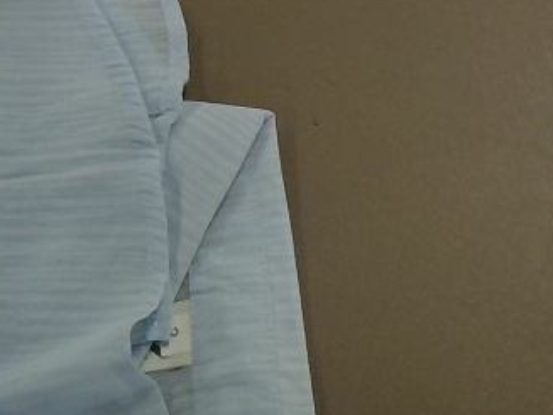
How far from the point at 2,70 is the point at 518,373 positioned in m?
0.248

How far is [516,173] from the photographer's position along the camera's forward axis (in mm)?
306

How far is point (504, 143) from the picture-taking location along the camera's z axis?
1.026 ft

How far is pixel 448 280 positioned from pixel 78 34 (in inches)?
7.64

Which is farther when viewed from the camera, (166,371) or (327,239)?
(327,239)

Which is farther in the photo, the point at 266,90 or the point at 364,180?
the point at 266,90

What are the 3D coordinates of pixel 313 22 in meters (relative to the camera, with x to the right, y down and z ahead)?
(0.016, -0.080, 0.349)

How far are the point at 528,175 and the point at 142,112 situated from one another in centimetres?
15.9

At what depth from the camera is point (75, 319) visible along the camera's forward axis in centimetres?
28.9

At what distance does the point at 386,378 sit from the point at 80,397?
108mm

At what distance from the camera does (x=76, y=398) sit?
10.79 inches

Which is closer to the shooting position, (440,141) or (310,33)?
(440,141)

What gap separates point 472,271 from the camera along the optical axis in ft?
0.946

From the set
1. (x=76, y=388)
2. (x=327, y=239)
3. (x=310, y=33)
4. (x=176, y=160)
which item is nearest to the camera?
(x=76, y=388)

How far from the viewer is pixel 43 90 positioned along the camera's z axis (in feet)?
1.125

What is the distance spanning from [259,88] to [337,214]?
6.8 centimetres

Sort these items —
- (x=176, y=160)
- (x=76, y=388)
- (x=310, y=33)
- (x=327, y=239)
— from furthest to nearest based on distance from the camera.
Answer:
(x=310, y=33)
(x=176, y=160)
(x=327, y=239)
(x=76, y=388)

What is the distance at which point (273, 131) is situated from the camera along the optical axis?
32.3 centimetres

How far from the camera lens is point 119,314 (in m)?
0.289

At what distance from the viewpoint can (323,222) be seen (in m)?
0.303

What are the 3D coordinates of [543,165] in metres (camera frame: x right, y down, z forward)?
(0.105, -0.017, 0.306)

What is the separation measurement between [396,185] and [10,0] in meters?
0.196

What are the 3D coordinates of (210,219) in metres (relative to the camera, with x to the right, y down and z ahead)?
(-0.026, 0.005, 0.306)
